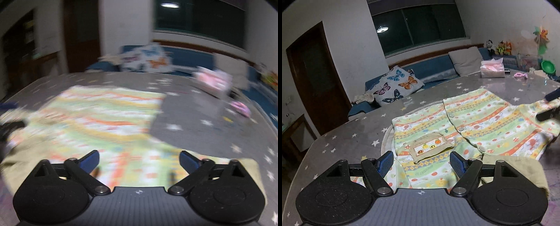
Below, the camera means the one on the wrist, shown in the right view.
Operator: From the camera's point of view, how much farther is the blue sofa at 429,69 than the butterfly pillow at 396,85? I need it in centimetres.
Robot: approximately 33.8 centimetres
Operator: In three-dimensional space, how far apart are the pink tissue box at 493,68 and the spot at 319,118? I need it in centimetres.
Robot: approximately 253.2 centimetres
Operator: How far does the camera sit from the spot at 452,176? I need it in centimetres.
Robot: approximately 19.0 centimetres
Operator: nearer the camera? the spot at 319,118 or the pink tissue box at 493,68
Robot: the pink tissue box at 493,68
